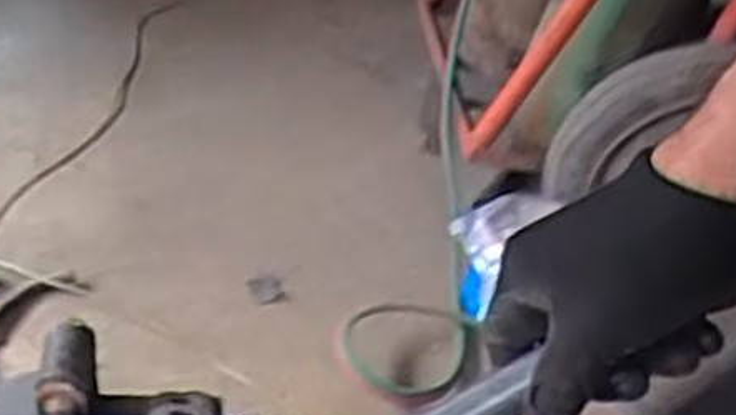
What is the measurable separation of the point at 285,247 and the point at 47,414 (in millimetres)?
1489

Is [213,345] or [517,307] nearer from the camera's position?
[517,307]

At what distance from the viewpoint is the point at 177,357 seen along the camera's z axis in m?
2.00

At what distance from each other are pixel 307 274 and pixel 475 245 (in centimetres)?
34.5

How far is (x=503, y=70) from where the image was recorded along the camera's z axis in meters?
2.78

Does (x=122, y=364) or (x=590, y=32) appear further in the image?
(x=590, y=32)

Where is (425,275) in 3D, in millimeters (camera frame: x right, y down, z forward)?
(114, 145, 2395)

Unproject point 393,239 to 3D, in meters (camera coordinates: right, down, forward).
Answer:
(0.050, 0.070, 2.457)

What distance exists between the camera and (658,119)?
2.23 meters

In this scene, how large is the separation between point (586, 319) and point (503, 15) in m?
2.35

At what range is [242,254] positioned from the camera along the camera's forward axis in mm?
2287

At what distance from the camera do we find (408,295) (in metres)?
2.38

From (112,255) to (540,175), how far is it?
89.7cm

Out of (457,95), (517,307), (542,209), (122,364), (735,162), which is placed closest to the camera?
(735,162)

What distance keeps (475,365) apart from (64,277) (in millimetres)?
804

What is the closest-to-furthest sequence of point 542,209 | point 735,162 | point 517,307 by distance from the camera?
point 735,162 < point 517,307 < point 542,209

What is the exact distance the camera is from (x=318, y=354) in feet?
7.00

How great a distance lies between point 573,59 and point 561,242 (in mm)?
1834

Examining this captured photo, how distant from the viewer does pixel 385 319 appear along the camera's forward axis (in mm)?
2149

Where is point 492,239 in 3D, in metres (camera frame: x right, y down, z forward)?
(0.227, 0.061, 2.177)

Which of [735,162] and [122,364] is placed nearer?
[735,162]

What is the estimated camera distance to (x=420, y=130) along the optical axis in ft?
9.68

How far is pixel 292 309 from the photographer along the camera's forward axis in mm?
2201
